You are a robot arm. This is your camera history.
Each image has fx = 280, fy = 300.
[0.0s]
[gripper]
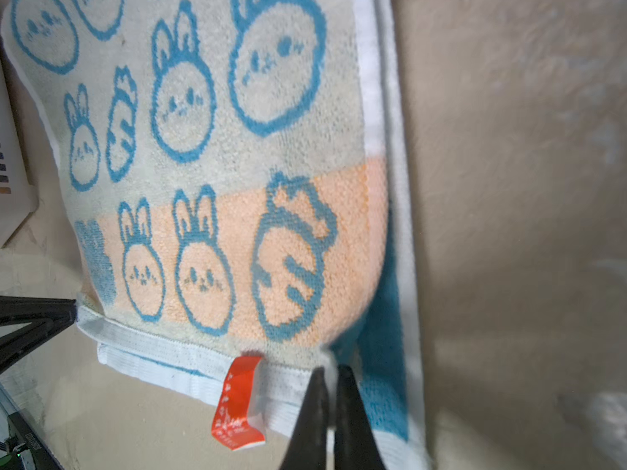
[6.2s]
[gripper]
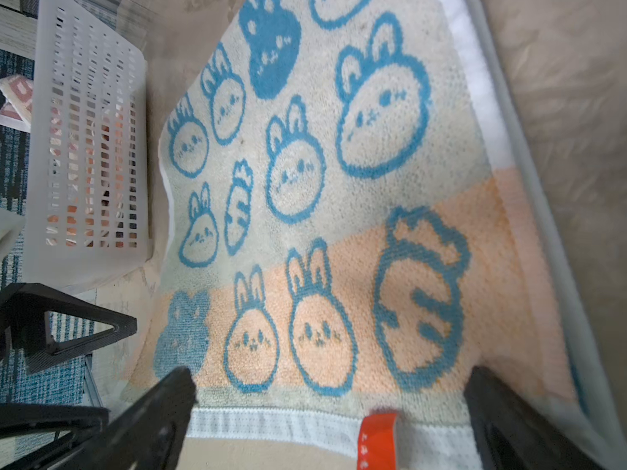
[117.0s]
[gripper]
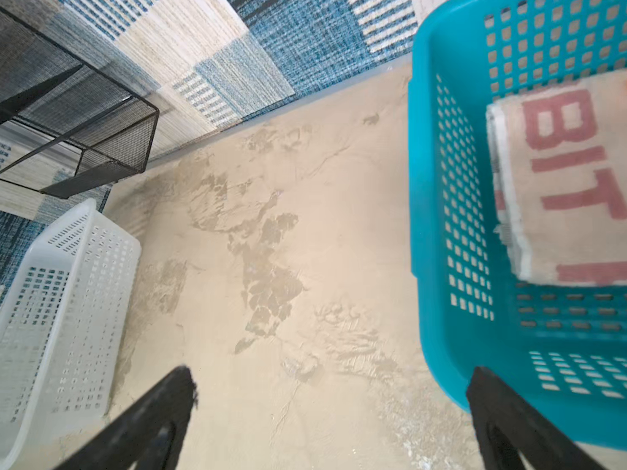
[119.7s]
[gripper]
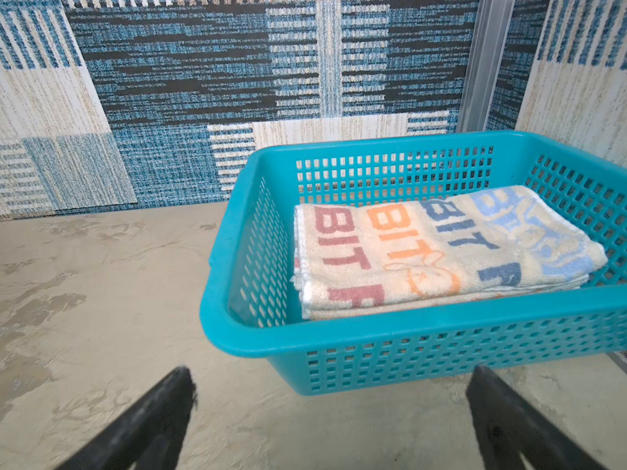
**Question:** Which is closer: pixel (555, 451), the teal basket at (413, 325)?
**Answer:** pixel (555, 451)

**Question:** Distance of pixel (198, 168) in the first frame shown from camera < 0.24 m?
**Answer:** yes

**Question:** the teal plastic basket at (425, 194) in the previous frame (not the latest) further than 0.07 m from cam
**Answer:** yes

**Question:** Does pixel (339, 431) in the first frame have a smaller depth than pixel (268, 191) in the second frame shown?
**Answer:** yes

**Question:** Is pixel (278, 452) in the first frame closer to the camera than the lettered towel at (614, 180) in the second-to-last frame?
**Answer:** yes

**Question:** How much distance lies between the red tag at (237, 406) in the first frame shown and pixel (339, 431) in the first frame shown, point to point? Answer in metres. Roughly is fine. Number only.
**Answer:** 0.07

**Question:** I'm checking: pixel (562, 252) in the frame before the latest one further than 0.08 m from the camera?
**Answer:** yes

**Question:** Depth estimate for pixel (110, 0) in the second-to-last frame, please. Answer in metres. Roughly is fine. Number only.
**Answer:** 0.39

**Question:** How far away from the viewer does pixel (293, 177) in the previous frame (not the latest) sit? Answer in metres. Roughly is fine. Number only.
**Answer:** 0.40

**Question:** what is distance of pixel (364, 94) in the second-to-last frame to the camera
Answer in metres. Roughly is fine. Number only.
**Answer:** 0.38

